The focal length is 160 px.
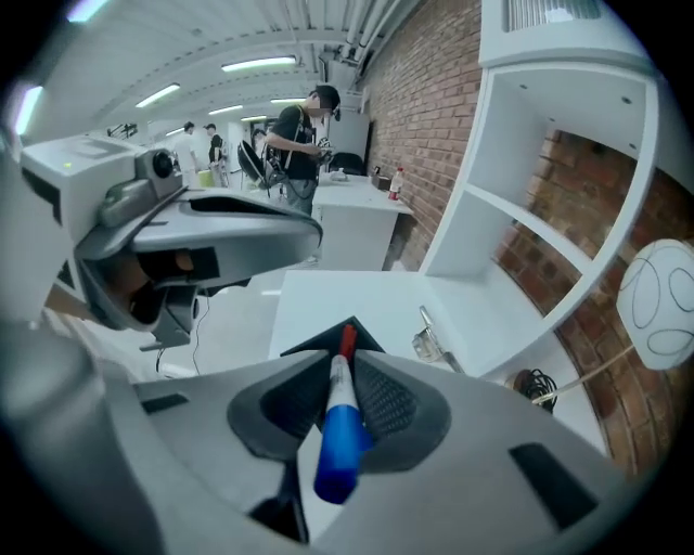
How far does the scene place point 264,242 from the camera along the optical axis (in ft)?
0.260

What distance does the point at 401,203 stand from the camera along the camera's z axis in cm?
101.0

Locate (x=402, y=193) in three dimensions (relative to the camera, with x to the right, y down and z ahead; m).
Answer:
(0.426, -0.579, 1.107)

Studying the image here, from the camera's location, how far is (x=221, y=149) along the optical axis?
2358 millimetres

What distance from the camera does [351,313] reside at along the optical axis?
0.318 metres

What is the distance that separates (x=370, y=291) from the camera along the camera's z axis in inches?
14.60

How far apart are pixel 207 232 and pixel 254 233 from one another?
0.91 inches

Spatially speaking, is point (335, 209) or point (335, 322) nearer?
point (335, 322)

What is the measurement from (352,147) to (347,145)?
0.074 meters

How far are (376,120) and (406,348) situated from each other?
2.287 metres

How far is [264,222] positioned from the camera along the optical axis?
8.2 cm

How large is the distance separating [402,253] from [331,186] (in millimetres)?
735

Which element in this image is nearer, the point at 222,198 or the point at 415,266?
the point at 222,198

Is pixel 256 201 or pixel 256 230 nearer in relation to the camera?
pixel 256 230

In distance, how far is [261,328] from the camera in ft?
3.432

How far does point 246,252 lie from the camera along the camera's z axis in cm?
7.6

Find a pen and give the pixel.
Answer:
[341, 433]

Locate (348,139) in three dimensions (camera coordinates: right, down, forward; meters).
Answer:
(0.042, -1.665, 1.726)
